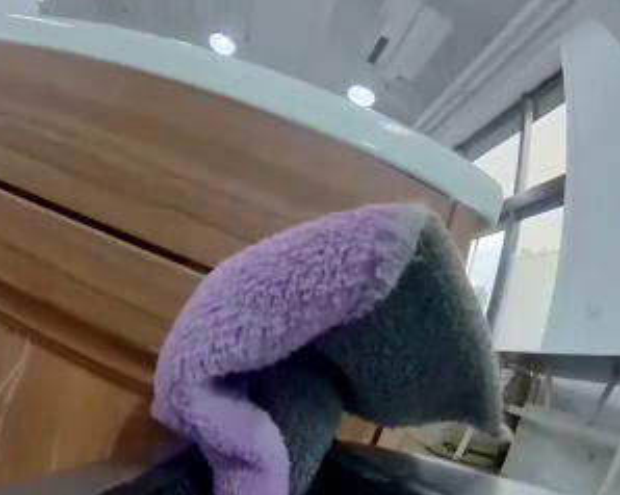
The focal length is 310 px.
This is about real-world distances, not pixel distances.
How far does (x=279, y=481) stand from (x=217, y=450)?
19 mm

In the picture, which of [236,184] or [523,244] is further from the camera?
[523,244]

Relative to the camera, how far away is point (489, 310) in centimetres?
301.5

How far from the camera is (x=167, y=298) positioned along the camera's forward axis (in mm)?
104

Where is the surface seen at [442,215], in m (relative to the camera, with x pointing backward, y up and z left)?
(-0.136, 0.015, -0.058)

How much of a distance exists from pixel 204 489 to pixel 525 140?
450.2cm

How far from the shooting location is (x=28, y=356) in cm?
9.2

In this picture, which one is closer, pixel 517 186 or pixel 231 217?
pixel 231 217

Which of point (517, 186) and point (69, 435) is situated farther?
point (517, 186)

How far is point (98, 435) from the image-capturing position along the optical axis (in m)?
0.092

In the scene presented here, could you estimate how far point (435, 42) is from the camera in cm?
395.4

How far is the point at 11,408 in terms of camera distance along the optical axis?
85mm

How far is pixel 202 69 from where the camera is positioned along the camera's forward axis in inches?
5.04

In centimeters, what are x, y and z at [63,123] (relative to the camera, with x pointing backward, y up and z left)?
(-10.8, 5.6, 10.3)

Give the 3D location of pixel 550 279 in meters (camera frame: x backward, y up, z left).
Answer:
(-2.480, -0.236, -2.155)

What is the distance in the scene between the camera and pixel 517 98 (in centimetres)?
391.1

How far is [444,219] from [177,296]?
115mm

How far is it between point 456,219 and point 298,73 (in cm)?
617.2

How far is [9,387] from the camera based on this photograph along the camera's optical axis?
0.087m

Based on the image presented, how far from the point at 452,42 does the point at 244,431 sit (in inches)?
202.38

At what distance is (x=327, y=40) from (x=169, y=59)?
551.4 cm

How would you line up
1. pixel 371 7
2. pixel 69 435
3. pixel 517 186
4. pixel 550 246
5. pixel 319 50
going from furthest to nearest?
pixel 319 50, pixel 371 7, pixel 517 186, pixel 550 246, pixel 69 435

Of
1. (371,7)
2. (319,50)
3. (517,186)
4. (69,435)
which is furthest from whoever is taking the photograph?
(319,50)
